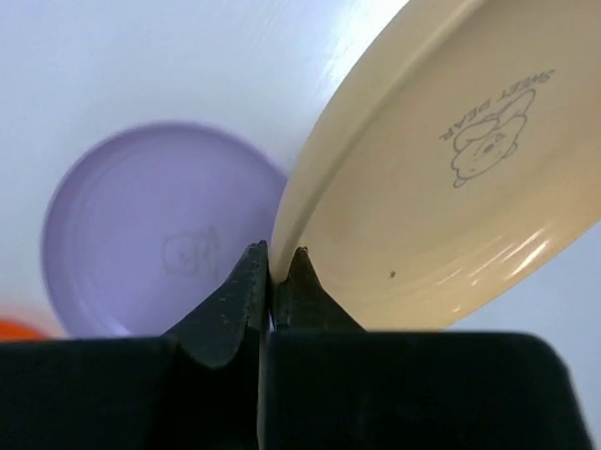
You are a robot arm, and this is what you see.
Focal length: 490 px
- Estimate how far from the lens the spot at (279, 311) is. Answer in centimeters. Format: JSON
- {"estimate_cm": 9.9}
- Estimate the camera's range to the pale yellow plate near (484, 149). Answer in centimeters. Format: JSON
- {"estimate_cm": 17.1}
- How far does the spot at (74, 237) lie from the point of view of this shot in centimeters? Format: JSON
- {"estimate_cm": 36.5}
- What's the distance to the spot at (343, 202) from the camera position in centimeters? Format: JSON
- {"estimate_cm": 15.0}
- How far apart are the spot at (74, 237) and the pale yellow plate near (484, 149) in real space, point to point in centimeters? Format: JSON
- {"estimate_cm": 30.8}
